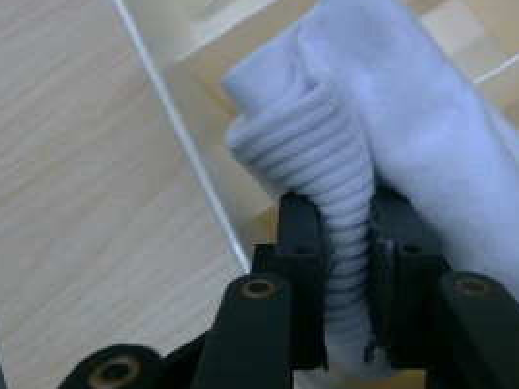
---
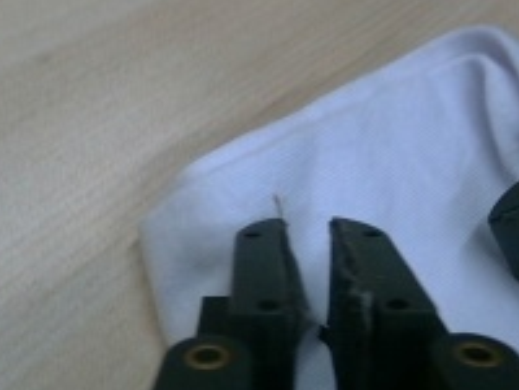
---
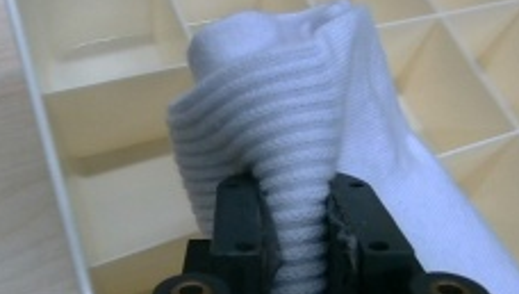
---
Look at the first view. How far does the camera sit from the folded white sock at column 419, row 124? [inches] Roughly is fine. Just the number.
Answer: 4
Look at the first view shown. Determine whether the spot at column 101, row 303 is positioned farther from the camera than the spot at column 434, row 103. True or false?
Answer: true
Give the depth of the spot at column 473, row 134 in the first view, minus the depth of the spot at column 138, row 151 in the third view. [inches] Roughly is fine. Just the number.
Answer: -5
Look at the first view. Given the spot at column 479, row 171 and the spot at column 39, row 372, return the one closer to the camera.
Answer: spot at column 479, row 171
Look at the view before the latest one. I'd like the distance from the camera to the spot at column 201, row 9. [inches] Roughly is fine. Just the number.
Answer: 6
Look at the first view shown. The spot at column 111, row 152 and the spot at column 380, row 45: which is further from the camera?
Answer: spot at column 111, row 152
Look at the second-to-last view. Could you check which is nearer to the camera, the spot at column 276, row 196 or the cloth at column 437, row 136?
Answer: spot at column 276, row 196
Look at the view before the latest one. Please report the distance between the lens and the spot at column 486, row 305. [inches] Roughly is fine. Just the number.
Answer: 5
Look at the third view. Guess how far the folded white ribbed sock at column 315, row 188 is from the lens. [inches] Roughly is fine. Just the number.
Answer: 4
